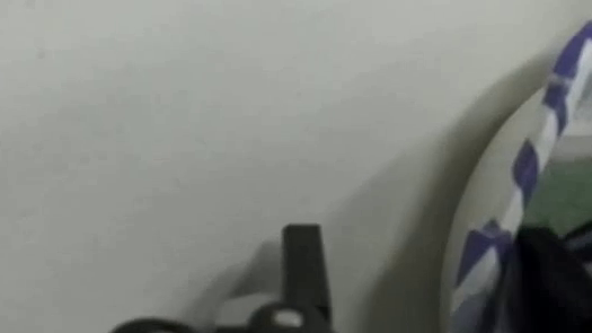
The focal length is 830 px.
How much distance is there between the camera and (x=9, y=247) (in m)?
0.138

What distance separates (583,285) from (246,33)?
7.6 cm

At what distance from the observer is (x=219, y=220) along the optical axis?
0.163 m

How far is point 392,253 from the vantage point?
0.634 feet

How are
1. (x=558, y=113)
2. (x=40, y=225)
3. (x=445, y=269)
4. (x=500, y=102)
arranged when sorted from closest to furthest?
(x=40, y=225) → (x=558, y=113) → (x=445, y=269) → (x=500, y=102)

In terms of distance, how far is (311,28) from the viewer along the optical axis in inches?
6.62

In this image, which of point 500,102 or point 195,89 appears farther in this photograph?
point 500,102

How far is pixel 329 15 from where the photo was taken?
0.559ft

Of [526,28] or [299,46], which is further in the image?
[526,28]

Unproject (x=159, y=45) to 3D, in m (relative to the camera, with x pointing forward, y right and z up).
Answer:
(0.148, -0.025, 0.022)

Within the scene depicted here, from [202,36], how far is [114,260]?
44mm

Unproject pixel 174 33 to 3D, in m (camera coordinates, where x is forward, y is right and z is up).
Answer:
(0.150, -0.022, 0.024)

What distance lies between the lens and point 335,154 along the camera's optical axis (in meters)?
0.178

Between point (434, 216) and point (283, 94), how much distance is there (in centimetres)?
5.5

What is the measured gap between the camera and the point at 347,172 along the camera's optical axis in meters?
0.181

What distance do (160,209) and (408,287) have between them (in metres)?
0.072

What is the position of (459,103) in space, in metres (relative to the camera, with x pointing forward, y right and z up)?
(0.198, 0.039, 0.015)

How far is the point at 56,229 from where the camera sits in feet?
0.468

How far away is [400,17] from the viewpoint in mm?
182

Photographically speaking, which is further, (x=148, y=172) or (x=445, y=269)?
(x=445, y=269)

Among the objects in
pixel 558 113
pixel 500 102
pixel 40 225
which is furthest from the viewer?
pixel 500 102

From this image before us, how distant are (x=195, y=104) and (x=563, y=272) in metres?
0.073
